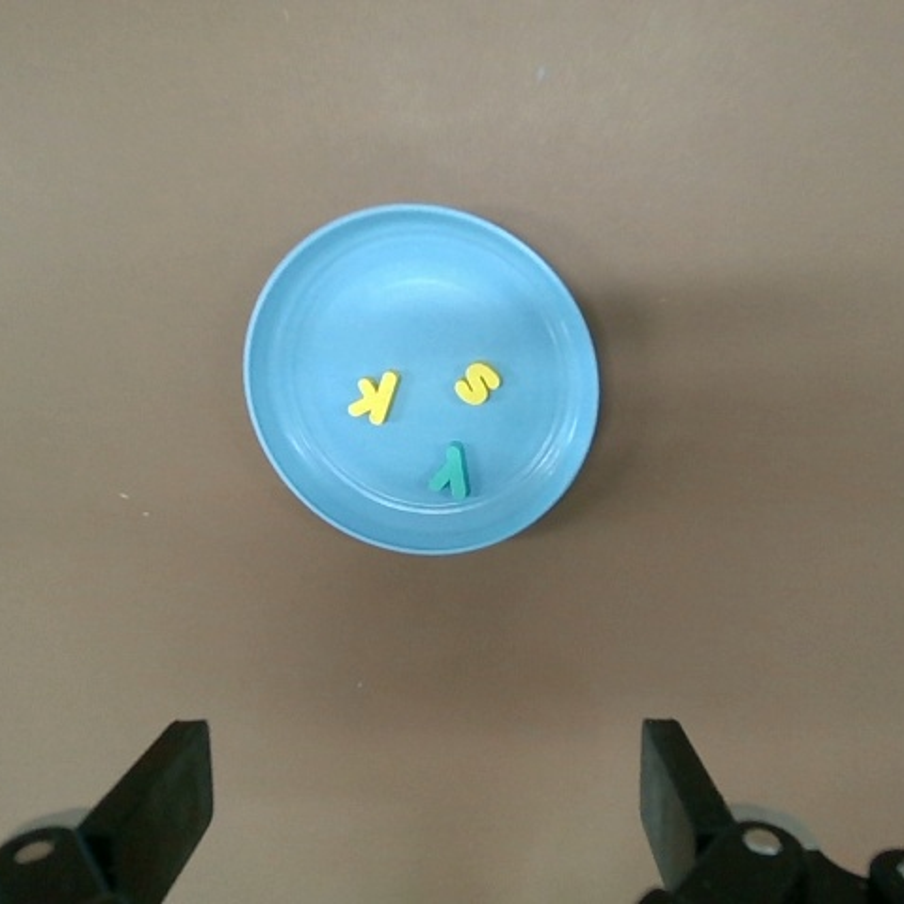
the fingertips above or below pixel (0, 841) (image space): Above.
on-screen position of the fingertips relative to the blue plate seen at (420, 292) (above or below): Below.
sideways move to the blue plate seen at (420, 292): Left 2cm.
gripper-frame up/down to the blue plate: Up 13cm.
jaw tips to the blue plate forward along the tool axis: 25cm.
